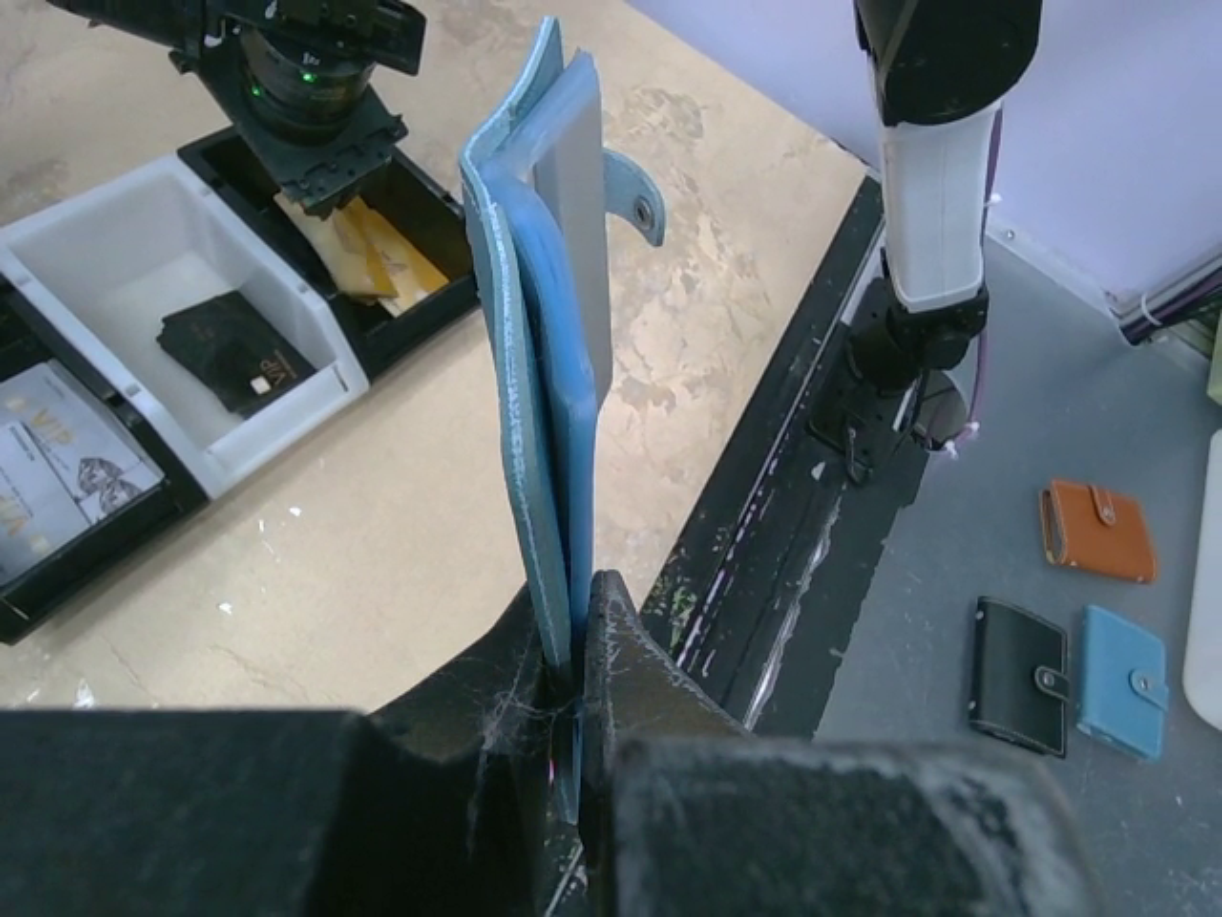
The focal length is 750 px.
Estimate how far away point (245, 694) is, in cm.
43.3
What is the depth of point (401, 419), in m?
0.53
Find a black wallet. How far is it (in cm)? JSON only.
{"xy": [1020, 660], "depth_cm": 57.6}
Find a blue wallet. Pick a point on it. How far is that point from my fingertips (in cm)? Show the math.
Where the fingertips would meet: pixel (579, 590), depth: about 14.8 cm
Blue wallet: pixel (1121, 707), depth: about 58.6 cm
Ahead = object depth - fingertip depth = 58.6 - 14.8 = 43.8 cm
Right of the fingertips: about 40.9 cm
Down from the fingertips: about 16.9 cm
Straight-line distance = sqrt(ahead^2 + right^2 + down^2) = sqrt(43.8^2 + 40.9^2 + 16.9^2) = 62.3 cm
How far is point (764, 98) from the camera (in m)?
0.78
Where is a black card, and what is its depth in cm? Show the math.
Pixel: (222, 342)
Edges: (203, 380), (264, 320)
Span in pixels = sqrt((264 - 203)^2 + (380 - 320)^2) = 86 px
Physical span: about 5.8 cm
Depth = focal length * physical span / span in pixels = 750 * 5.8 / 86 = 50.6 cm
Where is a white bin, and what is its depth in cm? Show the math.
Pixel: (146, 247)
Edges: (109, 379), (259, 240)
Span in pixels = sqrt((259 - 109)^2 + (379 - 240)^2) = 205 px
Physical span: about 12.2 cm
Depth = focal length * physical span / span in pixels = 750 * 12.2 / 205 = 44.6 cm
